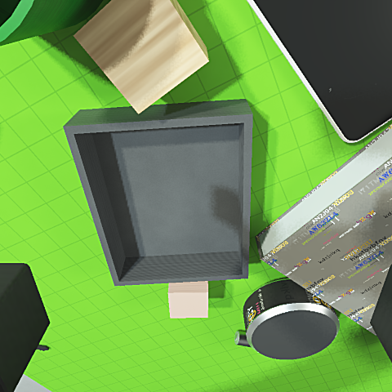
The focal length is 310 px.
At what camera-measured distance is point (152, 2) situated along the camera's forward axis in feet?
0.433

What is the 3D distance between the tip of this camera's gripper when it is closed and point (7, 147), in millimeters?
191

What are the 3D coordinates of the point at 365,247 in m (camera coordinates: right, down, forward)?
(0.128, 0.038, 0.231)

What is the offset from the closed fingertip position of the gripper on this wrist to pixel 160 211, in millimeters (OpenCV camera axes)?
(-31, -19, 147)

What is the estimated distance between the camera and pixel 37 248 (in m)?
0.268

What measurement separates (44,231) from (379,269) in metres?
0.273

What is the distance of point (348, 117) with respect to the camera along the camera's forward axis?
0.640 feet

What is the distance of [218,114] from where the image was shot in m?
0.175

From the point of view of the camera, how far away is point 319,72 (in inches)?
7.12

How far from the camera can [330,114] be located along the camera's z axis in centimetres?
19.4

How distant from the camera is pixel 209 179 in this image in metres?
0.226

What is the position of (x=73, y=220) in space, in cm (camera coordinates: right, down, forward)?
(-9.8, 2.0, 25.1)

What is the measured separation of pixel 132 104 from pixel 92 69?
54mm

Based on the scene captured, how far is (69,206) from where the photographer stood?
244 millimetres

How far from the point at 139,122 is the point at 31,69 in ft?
0.250

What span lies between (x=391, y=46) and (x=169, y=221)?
0.184m

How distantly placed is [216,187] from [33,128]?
13.1 cm

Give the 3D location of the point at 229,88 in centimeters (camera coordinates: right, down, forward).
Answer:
(2.1, -6.7, 19.4)

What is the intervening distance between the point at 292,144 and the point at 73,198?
0.546 feet

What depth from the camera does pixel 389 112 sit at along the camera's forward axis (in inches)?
7.62
